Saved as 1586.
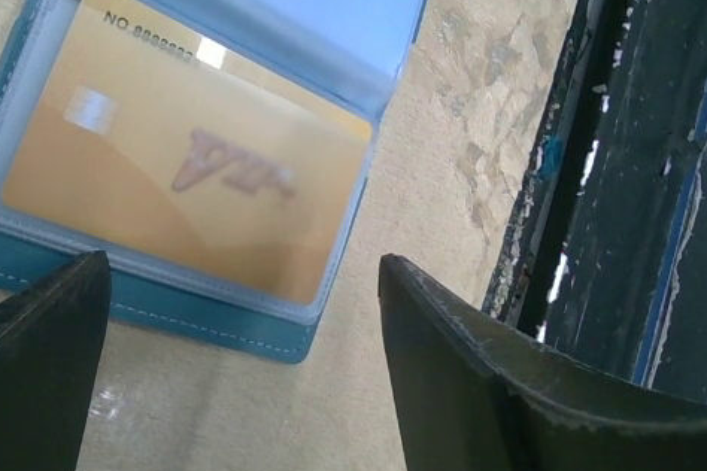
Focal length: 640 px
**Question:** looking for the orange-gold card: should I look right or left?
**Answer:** Left

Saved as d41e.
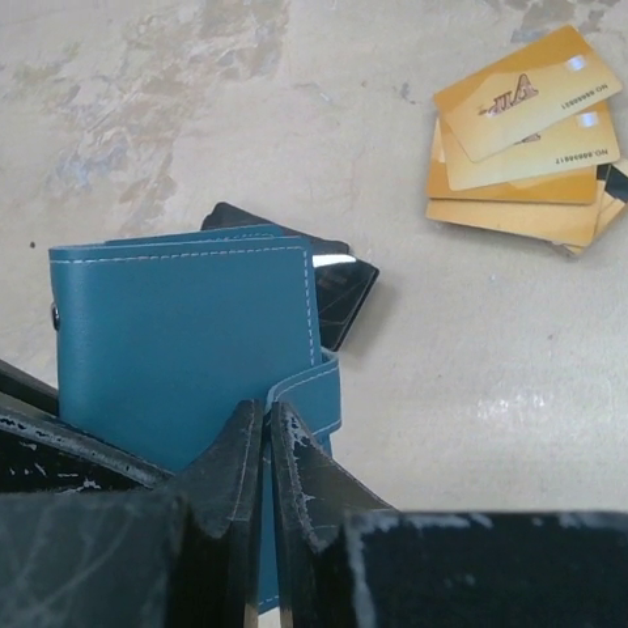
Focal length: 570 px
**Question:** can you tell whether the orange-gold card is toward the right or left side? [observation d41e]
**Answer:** Right

